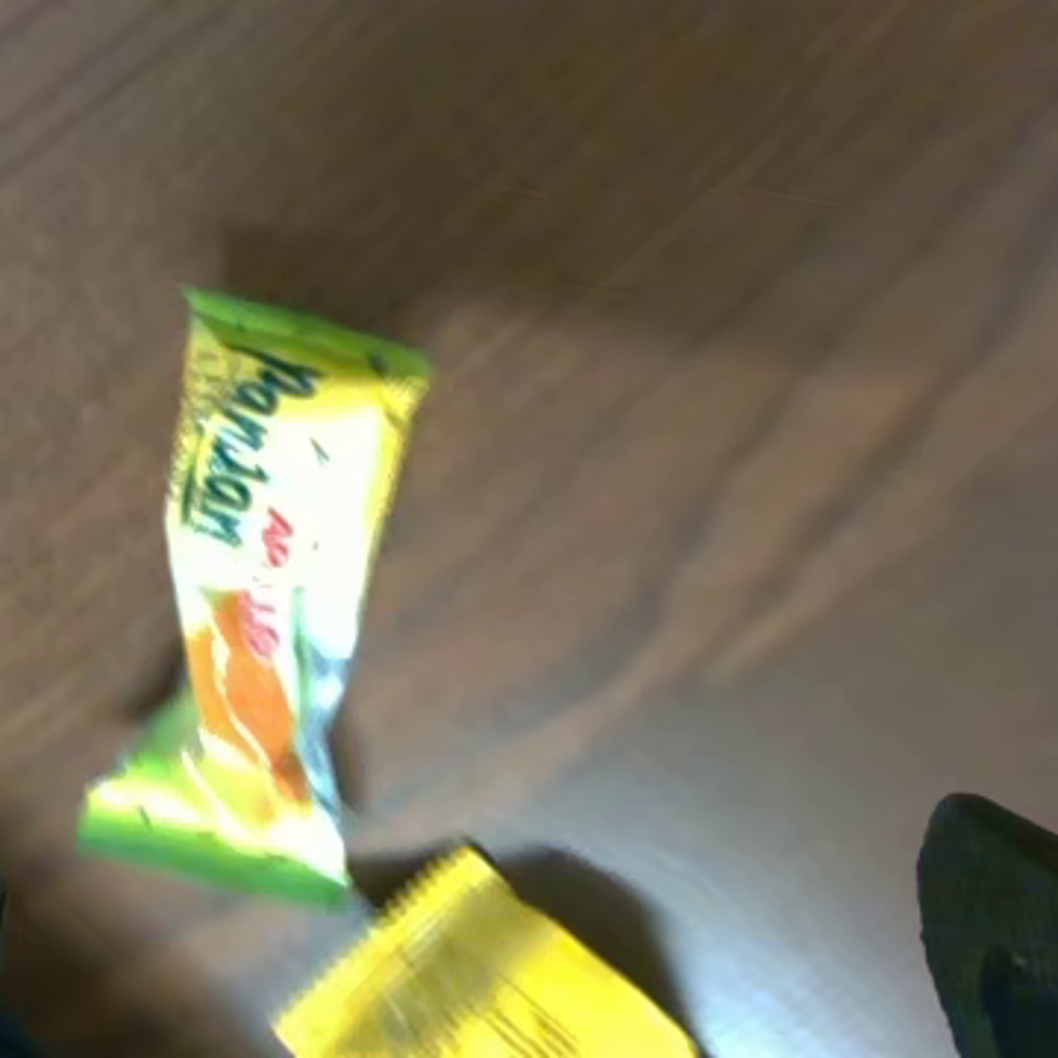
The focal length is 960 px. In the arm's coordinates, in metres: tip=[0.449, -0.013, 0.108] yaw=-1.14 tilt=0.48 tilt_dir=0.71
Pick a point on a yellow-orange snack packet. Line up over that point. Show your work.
Yellow-orange snack packet: at (468, 983)
Going straight down, the gripper lands at: (519, 697)
Gap right in the picture ≈ -0.009 m
Gap up in the picture ≈ -0.054 m
Picture right, in the arm's axes = (cos(yaw), sin(yaw)) = (cos(-1.14), sin(-1.14)) = (0.418, -0.909)
Picture up, in the arm's axes = (-sin(yaw), cos(yaw)) = (0.909, 0.418)
Move = gap right × picture right + gap up × picture up = -0.009 × (0.418, -0.909) + (-0.054) × (0.909, 0.418) = (-0.053, -0.014) m
Target = tip + move = (0.449, -0.013) + (-0.053, -0.014) = (0.396, -0.027) m
Distance to move = √((-0.053)² + (-0.014)²) = 0.055 m
Lined up before moving (within 0.02 m)? 0.055 ≥ 0.02, so no
